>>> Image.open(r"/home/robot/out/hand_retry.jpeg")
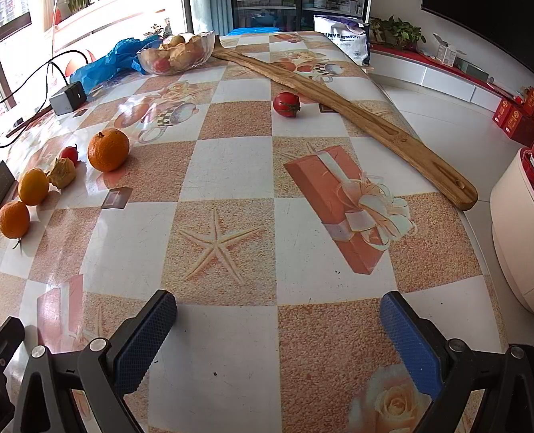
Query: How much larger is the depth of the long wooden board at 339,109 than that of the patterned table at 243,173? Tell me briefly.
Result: by 0.037 m
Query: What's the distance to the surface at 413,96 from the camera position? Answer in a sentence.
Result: It's about 1.419 m away.
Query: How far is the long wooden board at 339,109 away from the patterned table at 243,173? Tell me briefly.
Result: ~0.110 m
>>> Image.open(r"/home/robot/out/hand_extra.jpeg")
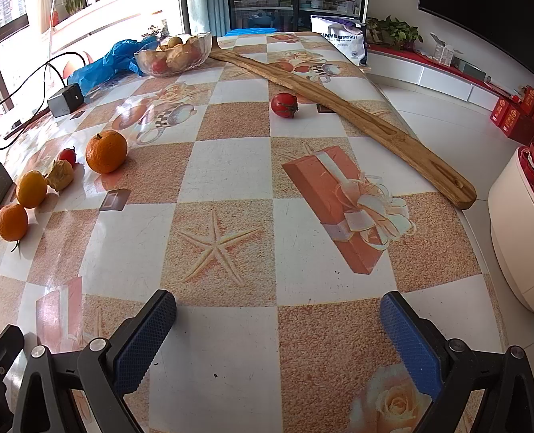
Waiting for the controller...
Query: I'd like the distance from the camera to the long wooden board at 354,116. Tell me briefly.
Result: Depth: 0.188 m.
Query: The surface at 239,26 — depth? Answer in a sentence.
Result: That's 1.329 m.
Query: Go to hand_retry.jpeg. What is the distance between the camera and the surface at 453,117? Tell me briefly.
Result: Close to 1.290 m.
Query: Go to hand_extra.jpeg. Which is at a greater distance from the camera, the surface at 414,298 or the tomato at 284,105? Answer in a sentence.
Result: That would be the tomato at 284,105.
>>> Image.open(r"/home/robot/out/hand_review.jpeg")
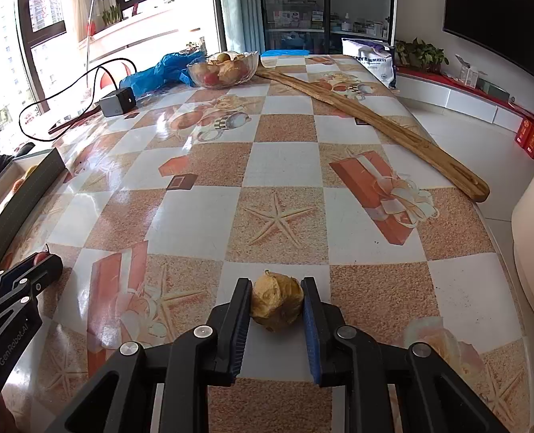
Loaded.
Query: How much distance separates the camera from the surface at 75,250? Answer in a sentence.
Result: The depth is 0.155 m.
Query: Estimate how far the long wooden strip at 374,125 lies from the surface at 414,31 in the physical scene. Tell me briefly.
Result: Just about 1.949 m.
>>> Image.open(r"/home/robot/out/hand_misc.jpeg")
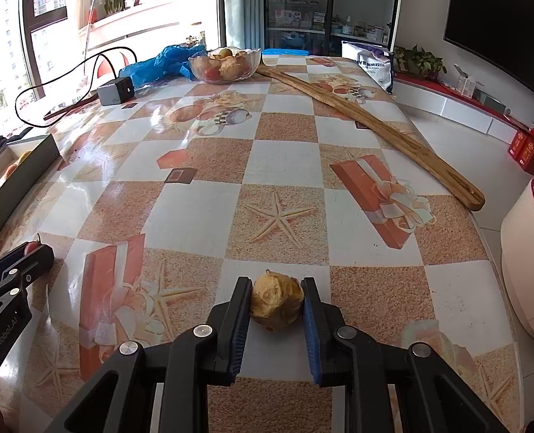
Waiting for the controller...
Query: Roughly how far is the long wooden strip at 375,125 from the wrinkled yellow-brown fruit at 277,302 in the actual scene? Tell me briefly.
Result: 0.220 m or so.
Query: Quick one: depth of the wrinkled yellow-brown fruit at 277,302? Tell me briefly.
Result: Close to 0.096 m.
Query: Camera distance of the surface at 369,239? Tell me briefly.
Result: 0.146 m.
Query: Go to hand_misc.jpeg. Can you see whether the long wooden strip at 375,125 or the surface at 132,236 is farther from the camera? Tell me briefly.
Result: The long wooden strip at 375,125.
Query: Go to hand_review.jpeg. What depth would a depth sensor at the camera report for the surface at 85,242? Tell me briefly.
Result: Approximately 0.160 m.
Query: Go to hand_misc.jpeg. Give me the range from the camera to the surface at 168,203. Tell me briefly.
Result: 0.170 m or so.
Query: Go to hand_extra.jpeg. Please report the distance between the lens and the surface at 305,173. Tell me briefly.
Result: Maybe 0.161 m.
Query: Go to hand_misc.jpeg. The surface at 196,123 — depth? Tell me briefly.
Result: About 0.254 m.
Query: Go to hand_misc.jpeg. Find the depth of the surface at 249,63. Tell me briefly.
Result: 0.330 m from the camera.
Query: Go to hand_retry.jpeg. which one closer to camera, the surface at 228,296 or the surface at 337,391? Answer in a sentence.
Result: The closer one is the surface at 337,391.
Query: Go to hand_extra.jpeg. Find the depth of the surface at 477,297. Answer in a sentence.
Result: The camera is 0.097 m from the surface at 477,297.
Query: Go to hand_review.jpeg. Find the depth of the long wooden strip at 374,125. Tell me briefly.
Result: Close to 0.228 m.
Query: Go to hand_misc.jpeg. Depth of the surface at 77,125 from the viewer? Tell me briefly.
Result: Close to 0.302 m.
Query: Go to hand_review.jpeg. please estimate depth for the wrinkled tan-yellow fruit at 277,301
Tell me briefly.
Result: 0.096 m.
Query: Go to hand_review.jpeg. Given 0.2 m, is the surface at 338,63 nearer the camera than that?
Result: Nope.
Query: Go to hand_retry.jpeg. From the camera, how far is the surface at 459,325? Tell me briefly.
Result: Approximately 0.091 m.
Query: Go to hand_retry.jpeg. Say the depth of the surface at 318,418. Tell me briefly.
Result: Estimated at 0.077 m.
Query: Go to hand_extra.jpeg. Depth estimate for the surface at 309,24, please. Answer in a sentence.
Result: Its depth is about 1.277 m.
